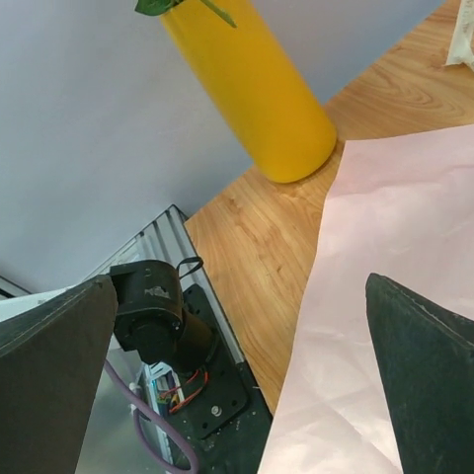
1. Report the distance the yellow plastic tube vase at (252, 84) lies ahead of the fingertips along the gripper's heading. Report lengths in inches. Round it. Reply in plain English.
Only counting the approach direction, the yellow plastic tube vase at (252, 84) is forward of the fingertip plane by 14 in.
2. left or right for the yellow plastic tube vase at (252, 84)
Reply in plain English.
To center on the yellow plastic tube vase at (252, 84), the arm must translate right.
